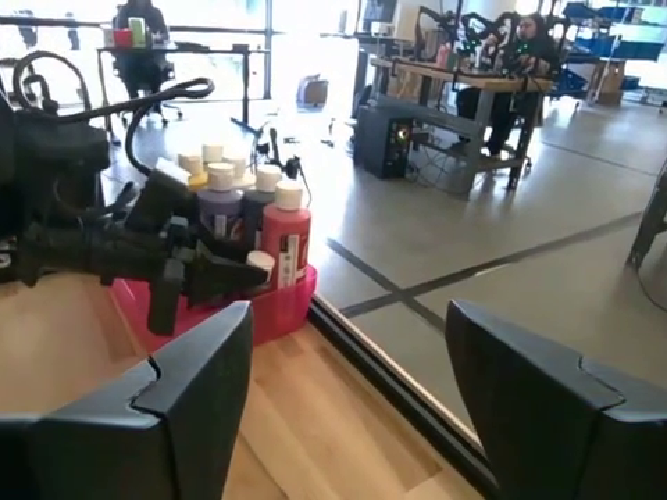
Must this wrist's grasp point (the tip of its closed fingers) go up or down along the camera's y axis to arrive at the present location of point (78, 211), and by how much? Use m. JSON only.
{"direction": "up", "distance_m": 0.049}

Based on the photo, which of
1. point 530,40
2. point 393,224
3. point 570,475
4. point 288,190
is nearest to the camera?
point 570,475

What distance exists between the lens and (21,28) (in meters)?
3.24

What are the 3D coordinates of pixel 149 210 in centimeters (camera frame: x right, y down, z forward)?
(-15.6, -3.4, 37.6)

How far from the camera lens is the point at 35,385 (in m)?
0.40

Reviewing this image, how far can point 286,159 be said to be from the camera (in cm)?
273.1

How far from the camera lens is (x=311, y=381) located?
436 millimetres

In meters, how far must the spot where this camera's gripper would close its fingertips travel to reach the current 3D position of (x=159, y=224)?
0.32

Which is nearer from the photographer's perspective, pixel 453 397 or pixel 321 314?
pixel 321 314

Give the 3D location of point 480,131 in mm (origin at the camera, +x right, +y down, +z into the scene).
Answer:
(1019, -830, 3177)

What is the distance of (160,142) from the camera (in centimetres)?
363.1

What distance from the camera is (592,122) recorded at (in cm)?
527.8

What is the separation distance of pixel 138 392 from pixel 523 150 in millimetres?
3733

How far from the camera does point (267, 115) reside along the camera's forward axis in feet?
14.93

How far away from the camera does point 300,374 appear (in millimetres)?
444

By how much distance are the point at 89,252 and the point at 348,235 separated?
7.548 ft

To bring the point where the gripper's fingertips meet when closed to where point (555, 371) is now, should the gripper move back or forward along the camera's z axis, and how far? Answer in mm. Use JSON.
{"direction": "back", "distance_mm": 39}

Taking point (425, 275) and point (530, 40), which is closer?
point (425, 275)

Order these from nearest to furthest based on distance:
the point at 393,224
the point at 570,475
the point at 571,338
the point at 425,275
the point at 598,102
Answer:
the point at 570,475 < the point at 571,338 < the point at 425,275 < the point at 393,224 < the point at 598,102

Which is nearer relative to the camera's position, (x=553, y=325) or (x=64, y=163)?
(x=64, y=163)

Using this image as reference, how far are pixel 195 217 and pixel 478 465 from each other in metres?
0.34

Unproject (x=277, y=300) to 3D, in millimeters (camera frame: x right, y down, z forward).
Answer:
(-58, 51, 458)

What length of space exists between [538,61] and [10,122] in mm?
3490

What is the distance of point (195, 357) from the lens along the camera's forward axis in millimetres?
75

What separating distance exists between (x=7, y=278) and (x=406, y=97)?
354.2cm

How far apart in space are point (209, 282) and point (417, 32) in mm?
3601

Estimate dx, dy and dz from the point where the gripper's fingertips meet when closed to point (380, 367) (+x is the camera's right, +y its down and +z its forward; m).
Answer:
(0.038, 0.096, 0.333)
